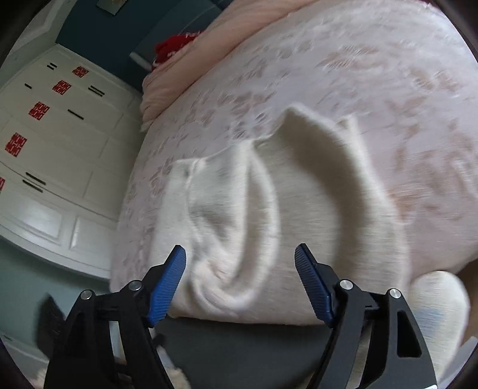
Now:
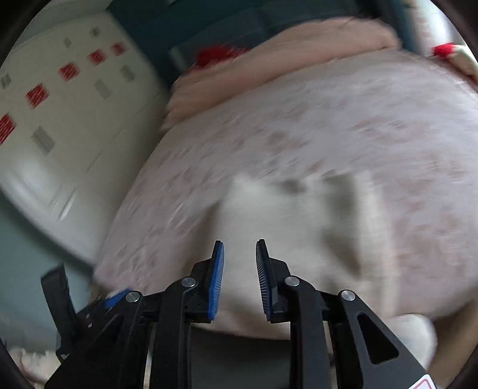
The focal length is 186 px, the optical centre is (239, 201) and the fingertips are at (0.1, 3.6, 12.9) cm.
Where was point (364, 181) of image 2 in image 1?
[343, 114]
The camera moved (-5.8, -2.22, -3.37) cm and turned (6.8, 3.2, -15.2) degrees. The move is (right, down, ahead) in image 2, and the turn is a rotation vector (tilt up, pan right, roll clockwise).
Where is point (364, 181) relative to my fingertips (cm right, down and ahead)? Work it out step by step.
Same point in image 1: (343, 114)
Lens distortion: too large to triangulate
Estimated depth: about 26.7 cm
Right of the camera: about 21.6 cm
Down from the camera: about -3.5 cm
From the fingertips = (right, down, depth) - fingertips = (21.6, -3.5, 26.7) - (0.1, 3.6, 12.9) = (21.5, -7.1, 13.8) cm
Would closing now pinch that exact spot? no
